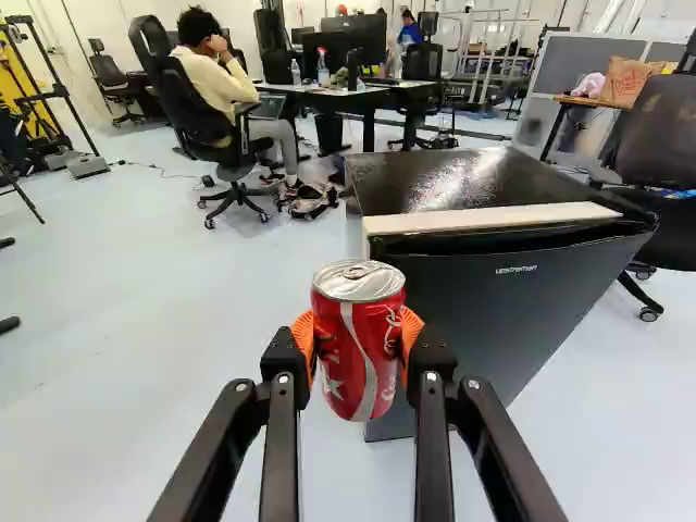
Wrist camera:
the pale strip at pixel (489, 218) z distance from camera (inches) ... 16.3
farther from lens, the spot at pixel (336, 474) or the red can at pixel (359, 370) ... spot at pixel (336, 474)
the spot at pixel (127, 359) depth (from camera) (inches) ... 43.3
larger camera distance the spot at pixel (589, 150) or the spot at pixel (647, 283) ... spot at pixel (589, 150)
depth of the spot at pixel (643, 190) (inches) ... 48.4
